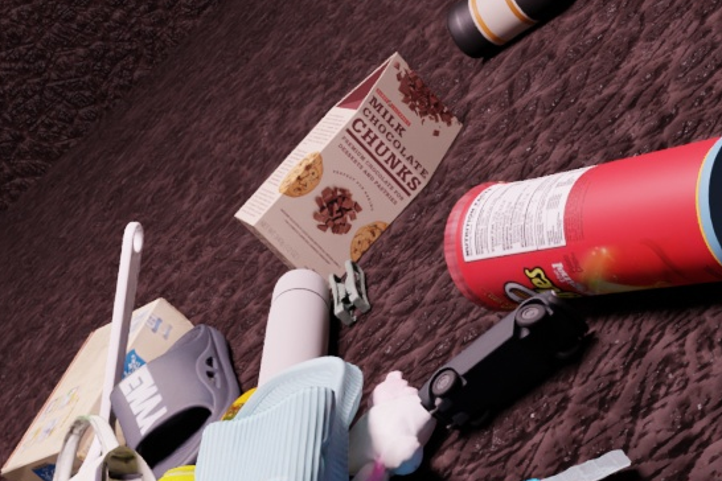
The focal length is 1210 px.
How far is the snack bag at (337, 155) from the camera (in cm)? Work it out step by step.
Opposite edges: (431, 89), (278, 256)
Actual span ≈ 20.8 cm
Span in pixels = √((431 - 278)² + (256 - 89)²) = 226 px
Distance from the camera = focal length · actual span / span in pixels = 1210 · 20.8 / 226 = 111.4 cm
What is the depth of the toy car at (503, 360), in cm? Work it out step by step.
Opposite edges: (433, 417), (574, 308)
Actual span ≈ 11.0 cm
Span in pixels = √((574 - 433)² + (417 - 308)²) = 178 px
Distance from the camera = focal length · actual span / span in pixels = 1210 · 11.0 / 178 = 74.8 cm
